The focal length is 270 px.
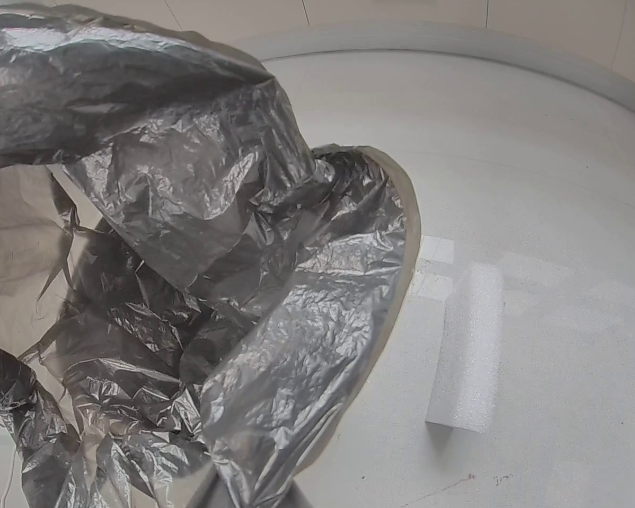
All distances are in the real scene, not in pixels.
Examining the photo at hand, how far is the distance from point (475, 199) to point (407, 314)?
9.21 inches

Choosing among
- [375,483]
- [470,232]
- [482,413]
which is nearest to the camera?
[482,413]

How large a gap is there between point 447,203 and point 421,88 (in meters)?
0.35

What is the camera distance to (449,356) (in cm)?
28.1

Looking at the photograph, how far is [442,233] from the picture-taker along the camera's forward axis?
425 mm

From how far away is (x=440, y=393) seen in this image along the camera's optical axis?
27.3 centimetres

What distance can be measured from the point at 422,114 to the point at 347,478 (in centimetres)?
65.5

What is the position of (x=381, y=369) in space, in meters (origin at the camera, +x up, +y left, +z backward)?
(-0.142, -0.087, -0.336)

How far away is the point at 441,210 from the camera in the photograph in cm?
44.5

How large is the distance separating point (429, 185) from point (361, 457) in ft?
1.38

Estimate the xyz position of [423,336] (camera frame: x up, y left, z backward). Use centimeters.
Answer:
(-10.2, -14.2, -35.1)

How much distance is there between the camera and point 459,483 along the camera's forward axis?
0.25 m

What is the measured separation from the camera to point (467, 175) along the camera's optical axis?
47.6cm

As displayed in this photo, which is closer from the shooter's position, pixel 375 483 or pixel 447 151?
pixel 375 483

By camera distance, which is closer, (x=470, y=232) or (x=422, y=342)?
(x=422, y=342)

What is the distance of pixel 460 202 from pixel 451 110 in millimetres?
261

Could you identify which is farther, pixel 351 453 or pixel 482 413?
pixel 351 453

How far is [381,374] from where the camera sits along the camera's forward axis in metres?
0.33

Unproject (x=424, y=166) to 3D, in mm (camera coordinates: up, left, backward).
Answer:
(158, -194, -496)

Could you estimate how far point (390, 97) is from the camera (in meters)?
0.61

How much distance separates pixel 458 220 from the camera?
43.3cm

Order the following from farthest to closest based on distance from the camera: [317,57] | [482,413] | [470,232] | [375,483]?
[317,57] > [470,232] > [375,483] > [482,413]

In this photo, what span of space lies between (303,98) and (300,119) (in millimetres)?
91
